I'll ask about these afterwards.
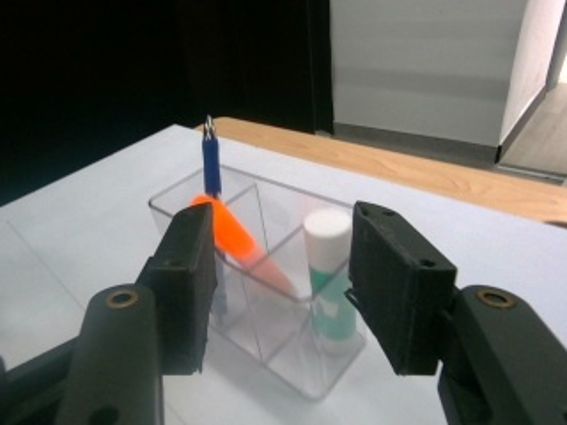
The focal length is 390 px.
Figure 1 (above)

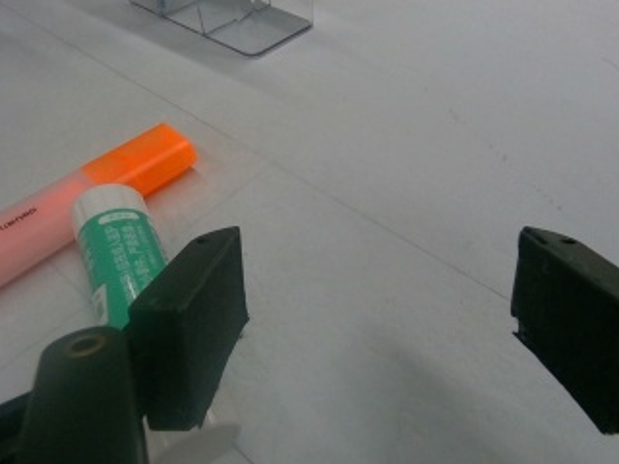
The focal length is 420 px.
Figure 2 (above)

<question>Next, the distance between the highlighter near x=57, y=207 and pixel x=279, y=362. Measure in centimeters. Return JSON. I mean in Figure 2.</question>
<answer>{"result_cm": 10.0}</answer>
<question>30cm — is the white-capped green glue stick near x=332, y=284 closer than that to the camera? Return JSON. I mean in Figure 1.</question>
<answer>{"result": true}</answer>
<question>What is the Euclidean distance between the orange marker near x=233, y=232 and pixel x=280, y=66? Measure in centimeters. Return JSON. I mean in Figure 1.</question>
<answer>{"result_cm": 126.3}</answer>
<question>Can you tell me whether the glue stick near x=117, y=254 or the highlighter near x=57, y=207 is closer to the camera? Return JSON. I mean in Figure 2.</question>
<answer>{"result": "glue stick"}</answer>
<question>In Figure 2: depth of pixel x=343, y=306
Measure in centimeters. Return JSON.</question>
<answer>{"result_cm": 14.8}</answer>
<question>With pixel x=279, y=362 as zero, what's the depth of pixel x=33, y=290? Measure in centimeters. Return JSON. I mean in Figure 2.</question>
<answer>{"result_cm": 2.1}</answer>
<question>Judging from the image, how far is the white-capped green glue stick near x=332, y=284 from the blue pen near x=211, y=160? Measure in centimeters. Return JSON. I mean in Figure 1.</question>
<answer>{"result_cm": 12.4}</answer>
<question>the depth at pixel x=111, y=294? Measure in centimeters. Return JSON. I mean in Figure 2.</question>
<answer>{"result_cm": 12.6}</answer>
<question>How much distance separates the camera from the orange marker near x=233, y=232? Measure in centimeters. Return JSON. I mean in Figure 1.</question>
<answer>{"result_cm": 20.6}</answer>
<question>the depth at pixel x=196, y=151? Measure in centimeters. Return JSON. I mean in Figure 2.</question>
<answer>{"result_cm": 20.1}</answer>
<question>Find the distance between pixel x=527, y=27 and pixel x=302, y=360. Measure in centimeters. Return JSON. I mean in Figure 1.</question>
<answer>{"result_cm": 160.7}</answer>
